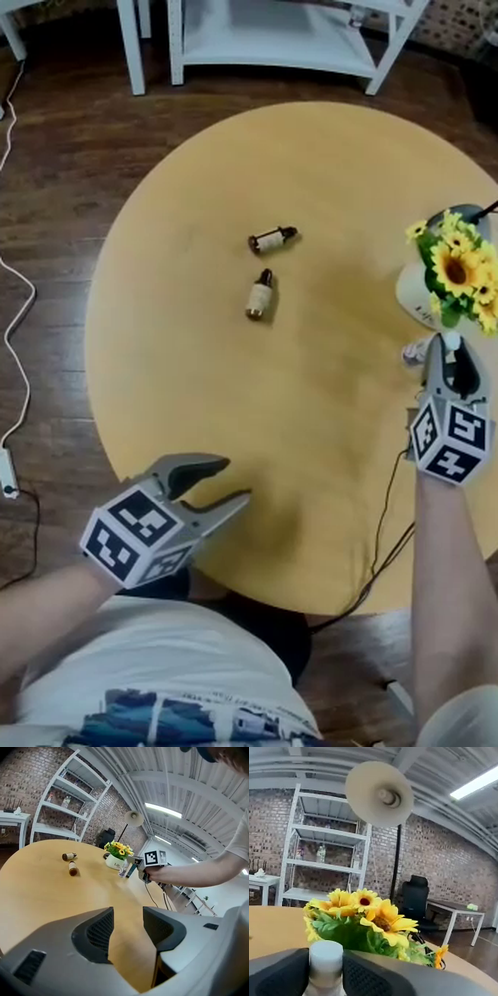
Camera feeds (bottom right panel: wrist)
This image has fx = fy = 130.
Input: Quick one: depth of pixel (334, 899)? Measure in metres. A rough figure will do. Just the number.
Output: 0.20
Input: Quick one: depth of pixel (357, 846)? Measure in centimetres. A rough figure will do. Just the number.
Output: 213
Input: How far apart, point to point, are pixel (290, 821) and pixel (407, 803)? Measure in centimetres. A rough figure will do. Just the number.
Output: 147
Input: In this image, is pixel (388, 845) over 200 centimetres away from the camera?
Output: yes
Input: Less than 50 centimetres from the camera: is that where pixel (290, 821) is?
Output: no
